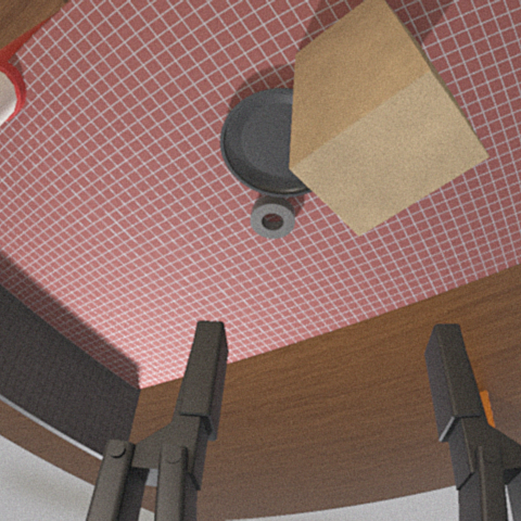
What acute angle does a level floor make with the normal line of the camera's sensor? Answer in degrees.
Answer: 46°
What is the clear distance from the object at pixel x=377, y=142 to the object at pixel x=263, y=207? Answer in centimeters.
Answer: 16.4 cm
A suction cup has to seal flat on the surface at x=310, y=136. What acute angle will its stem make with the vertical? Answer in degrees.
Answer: 90°
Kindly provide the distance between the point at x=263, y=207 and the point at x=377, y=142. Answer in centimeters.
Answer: 34.6 cm
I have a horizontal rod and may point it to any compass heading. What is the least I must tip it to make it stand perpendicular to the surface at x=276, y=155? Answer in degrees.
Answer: 90°
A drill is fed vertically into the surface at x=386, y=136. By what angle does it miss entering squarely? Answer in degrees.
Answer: 0°
